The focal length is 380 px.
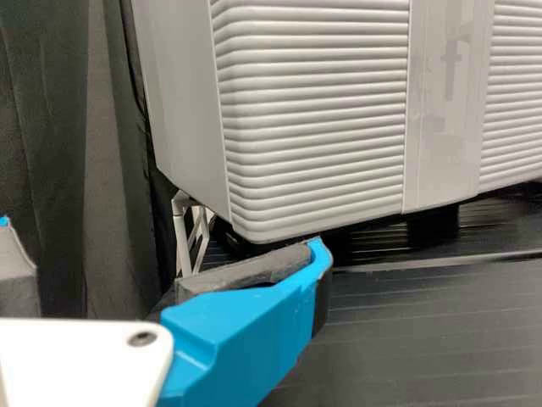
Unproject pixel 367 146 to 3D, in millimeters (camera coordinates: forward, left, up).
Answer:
(255, -66, 36)

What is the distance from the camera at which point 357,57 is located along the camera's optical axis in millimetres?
233

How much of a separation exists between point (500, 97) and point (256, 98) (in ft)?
0.619

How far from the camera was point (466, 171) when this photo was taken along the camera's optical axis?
0.292 metres

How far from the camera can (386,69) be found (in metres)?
0.243

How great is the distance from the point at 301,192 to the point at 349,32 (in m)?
0.100

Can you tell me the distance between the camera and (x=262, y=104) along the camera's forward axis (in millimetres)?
221

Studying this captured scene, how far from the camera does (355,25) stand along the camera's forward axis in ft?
0.748

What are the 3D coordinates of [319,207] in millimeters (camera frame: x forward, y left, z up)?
(254, -34, -4)

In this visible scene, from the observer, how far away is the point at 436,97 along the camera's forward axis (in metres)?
0.261

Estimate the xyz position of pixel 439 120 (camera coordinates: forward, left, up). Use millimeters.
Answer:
(268, -119, 56)

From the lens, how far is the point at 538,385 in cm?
17.1

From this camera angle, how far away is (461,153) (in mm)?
285

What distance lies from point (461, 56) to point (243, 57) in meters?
0.149

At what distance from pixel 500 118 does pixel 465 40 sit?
7.2 cm

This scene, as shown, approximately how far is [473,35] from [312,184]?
0.147 meters

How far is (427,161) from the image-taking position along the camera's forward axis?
0.275 meters

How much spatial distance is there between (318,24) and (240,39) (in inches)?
1.80
